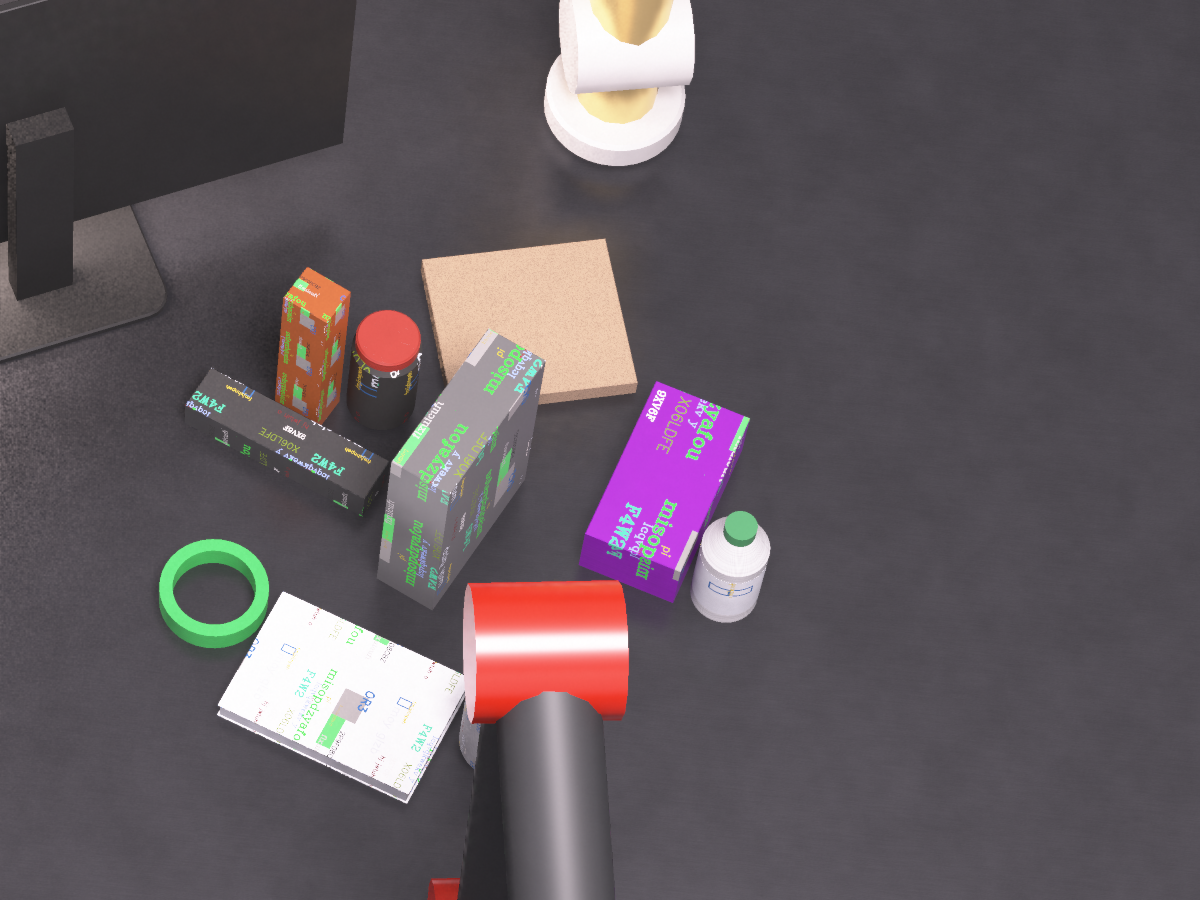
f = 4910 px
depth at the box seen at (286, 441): 4.54 metres
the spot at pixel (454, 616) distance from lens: 4.50 metres
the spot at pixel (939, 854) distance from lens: 4.44 metres
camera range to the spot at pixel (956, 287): 4.73 metres
